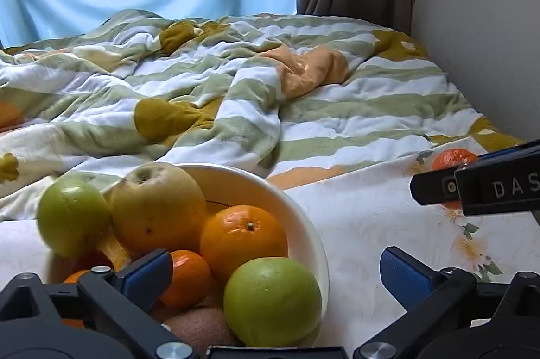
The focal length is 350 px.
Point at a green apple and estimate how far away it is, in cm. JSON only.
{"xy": [271, 296], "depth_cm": 16.3}
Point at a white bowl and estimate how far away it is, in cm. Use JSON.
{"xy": [225, 185], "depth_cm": 27.0}
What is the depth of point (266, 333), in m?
0.16
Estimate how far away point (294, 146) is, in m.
0.63
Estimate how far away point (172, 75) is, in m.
0.81
